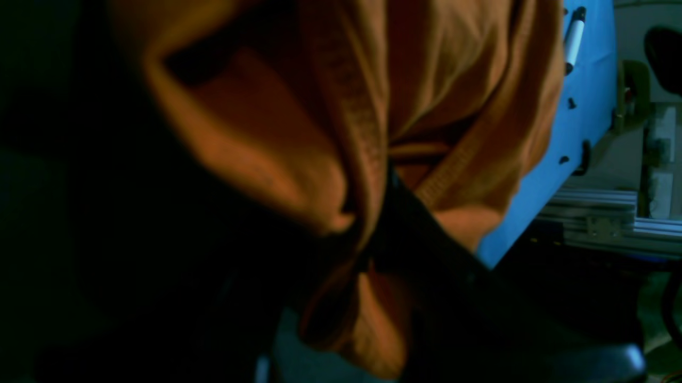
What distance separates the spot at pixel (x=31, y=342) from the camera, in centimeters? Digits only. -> 5.8
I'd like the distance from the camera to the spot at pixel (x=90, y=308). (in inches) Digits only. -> 2.5
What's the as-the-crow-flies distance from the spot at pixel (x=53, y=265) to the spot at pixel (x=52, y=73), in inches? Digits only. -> 1.5
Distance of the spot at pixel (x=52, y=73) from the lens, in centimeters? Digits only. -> 5.6
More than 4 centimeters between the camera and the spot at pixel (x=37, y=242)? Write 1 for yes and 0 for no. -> 1
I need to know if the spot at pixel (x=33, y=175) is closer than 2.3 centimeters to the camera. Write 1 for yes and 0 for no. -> 0
